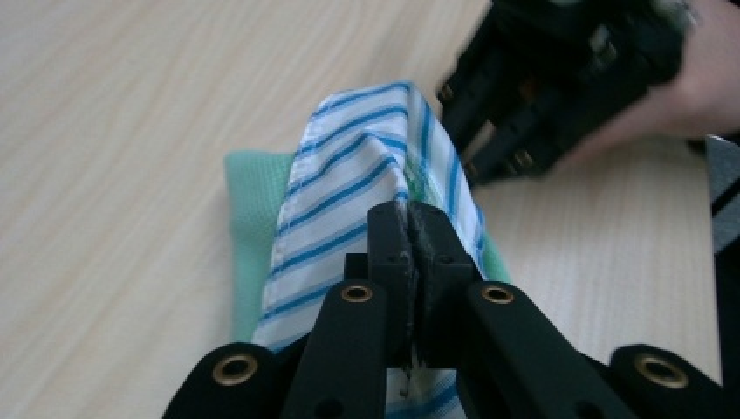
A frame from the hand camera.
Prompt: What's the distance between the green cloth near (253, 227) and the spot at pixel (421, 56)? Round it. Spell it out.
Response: eighteen centimetres

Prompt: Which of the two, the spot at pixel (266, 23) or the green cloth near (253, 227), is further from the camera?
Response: the spot at pixel (266, 23)

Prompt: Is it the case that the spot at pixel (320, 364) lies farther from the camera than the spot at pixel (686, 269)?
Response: no

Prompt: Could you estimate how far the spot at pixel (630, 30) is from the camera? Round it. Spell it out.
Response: fourteen centimetres

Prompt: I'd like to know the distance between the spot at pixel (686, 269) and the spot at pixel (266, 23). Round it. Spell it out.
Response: thirty-three centimetres

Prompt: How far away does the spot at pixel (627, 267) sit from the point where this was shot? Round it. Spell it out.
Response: twenty-one centimetres

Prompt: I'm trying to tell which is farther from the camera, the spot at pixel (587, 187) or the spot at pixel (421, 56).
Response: the spot at pixel (421, 56)

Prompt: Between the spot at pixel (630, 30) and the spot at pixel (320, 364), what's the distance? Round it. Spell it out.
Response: sixteen centimetres

